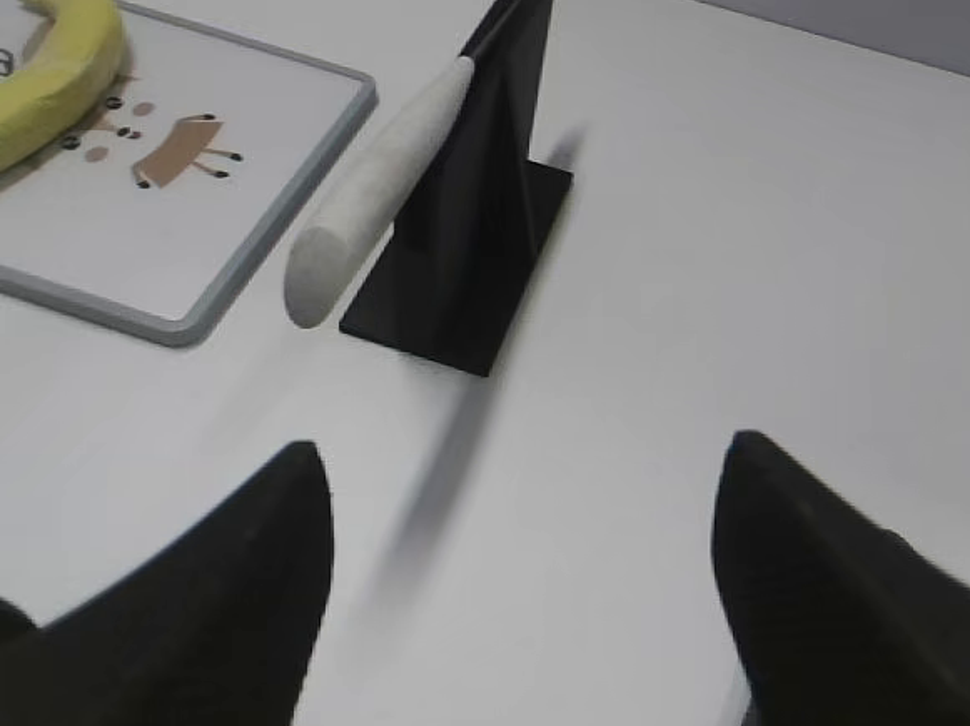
To get rid of the handle with a single half-width crop, which side should I cut away, right or left?
Answer:
Left
I want a half-size crop that excludes the handle. Which half do I discard, right or left?
Answer:
Left
Pushing it toward the image centre, which direction does the board at <139, 222> go: left or right?
Answer:
Right
